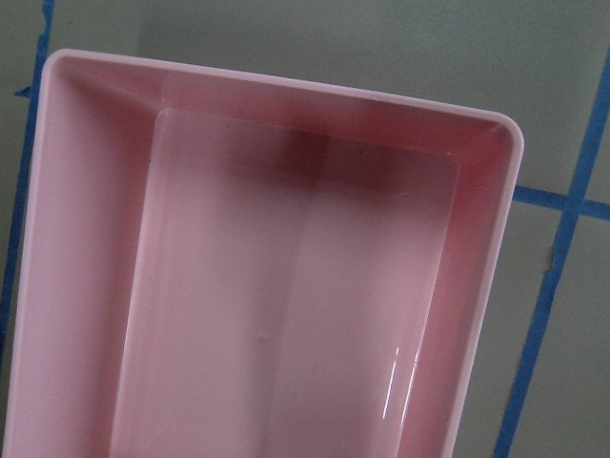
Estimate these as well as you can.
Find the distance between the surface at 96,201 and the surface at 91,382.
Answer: about 14 centimeters
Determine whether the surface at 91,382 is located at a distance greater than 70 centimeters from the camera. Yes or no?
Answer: no
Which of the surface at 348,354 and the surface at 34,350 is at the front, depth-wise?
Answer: the surface at 34,350
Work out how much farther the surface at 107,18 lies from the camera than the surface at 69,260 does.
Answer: about 6 centimeters
